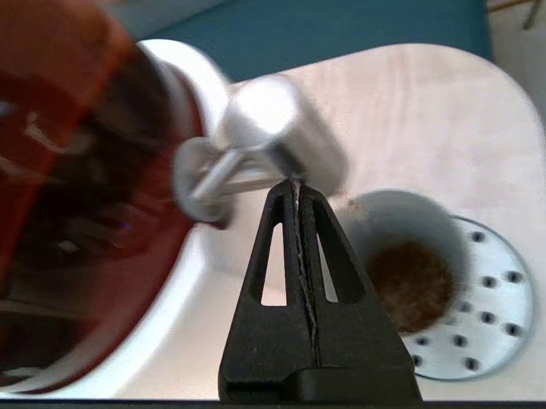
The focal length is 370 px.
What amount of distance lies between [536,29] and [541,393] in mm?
1186

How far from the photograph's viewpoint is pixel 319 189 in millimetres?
127

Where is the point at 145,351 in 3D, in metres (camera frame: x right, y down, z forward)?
(-0.049, 0.057, 0.139)

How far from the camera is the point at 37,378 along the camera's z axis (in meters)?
0.138

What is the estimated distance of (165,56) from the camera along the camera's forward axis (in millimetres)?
204

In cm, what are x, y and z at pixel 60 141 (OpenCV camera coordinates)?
(-7.1, -2.1, 11.9)

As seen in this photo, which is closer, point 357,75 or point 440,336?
point 440,336

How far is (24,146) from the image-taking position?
0.369 feet

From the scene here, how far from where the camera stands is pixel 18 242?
11.4cm

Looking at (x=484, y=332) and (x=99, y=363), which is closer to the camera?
(x=99, y=363)

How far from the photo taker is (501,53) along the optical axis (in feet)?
3.638

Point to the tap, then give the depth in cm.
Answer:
(276,125), 10.7 cm

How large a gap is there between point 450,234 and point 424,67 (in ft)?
0.852

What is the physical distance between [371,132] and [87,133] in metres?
0.324

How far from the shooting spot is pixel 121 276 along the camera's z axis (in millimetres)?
141

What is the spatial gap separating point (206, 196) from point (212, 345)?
83mm

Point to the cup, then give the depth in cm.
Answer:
(394, 216), 21.2 cm

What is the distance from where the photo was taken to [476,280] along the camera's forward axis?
0.875 ft
